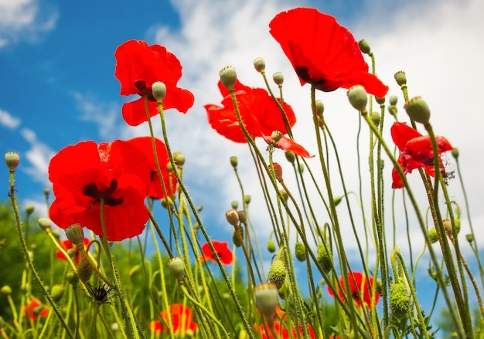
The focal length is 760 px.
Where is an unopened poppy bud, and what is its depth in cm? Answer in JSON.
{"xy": [399, 300], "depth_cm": 48.1}
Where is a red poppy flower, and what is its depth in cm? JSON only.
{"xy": [323, 51], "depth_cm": 46.6}
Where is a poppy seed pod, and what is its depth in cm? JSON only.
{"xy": [266, 298], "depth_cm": 33.7}
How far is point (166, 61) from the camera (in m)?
0.567
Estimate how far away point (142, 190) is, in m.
0.519
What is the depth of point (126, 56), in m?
0.554
